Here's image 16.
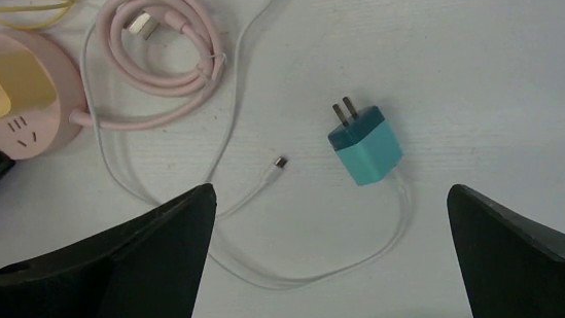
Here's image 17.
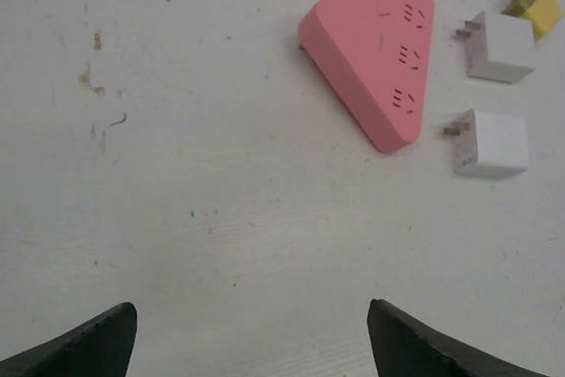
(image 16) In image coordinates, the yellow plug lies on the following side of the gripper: left.
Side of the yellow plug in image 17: right.
